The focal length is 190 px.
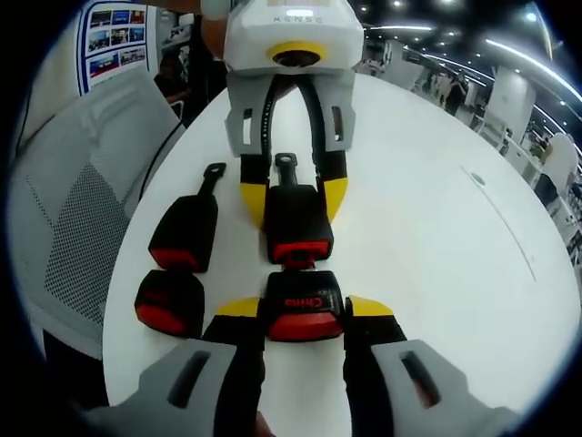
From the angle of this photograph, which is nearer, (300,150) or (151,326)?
(151,326)

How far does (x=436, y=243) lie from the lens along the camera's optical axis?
0.568 feet

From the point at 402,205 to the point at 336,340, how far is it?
0.17 metres

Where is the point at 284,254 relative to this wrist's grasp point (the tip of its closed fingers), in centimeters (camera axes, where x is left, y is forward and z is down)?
(1.2, 1.5, -3.5)

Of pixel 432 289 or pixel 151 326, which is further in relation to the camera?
pixel 432 289

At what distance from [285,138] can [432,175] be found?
0.25 m

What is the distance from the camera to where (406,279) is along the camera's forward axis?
0.15 meters

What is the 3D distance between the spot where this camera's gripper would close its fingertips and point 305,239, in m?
0.05

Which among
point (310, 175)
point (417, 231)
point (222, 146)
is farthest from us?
point (222, 146)

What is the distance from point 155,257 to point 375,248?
19.2 cm

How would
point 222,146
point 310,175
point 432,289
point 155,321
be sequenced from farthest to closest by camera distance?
point 222,146
point 310,175
point 432,289
point 155,321

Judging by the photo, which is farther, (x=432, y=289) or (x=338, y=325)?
(x=432, y=289)

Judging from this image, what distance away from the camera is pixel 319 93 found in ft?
0.36

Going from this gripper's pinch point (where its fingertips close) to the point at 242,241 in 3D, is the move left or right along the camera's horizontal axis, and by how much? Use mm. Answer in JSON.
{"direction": "left", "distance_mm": 52}

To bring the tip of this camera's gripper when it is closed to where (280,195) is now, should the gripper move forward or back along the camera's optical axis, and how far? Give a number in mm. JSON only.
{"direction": "forward", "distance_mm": 39}

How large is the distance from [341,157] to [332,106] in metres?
0.04

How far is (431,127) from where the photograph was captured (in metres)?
0.39

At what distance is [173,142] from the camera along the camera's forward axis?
0.29m

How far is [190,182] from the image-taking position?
0.714 feet

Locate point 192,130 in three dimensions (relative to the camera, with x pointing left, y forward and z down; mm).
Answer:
(210, 321, -178)

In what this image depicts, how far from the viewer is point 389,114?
1.313ft

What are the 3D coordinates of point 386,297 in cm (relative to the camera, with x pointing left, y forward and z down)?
(-7.5, 13.8, 6.5)

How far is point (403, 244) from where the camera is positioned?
0.17m

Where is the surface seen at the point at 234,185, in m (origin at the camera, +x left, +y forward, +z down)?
(0.072, 0.216, -0.039)

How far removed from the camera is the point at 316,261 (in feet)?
0.52

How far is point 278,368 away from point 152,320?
92 millimetres

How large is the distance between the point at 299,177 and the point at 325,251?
114 millimetres
